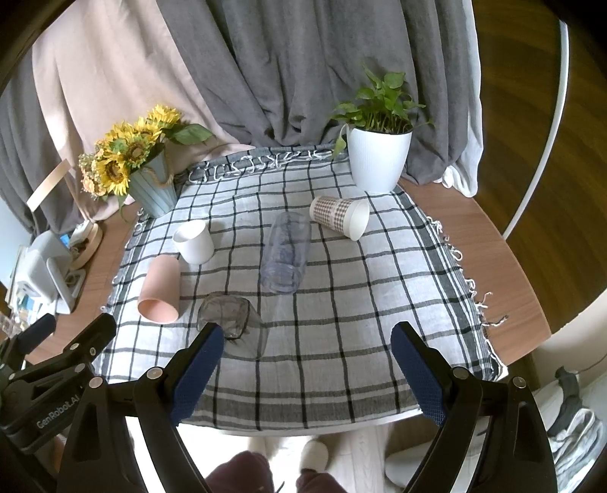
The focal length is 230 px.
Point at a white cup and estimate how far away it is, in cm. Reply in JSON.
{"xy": [192, 240], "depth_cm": 36.8}
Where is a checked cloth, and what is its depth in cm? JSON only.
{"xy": [327, 368], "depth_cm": 28.8}
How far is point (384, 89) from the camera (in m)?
0.311
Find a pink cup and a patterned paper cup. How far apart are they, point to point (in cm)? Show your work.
Pink cup: at (159, 297), depth ~ 30.2 cm
Patterned paper cup: at (346, 216), depth ~ 38.1 cm
Difference in the image plane ~ 31.9 cm
Depth difference = 38.1 - 30.2 = 7.9 cm
Total distance = sqrt(difference in the image plane**2 + depth difference**2) = sqrt(31.9**2 + 7.9**2) = 32.9 cm
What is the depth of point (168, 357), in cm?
30.5
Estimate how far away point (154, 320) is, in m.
0.332
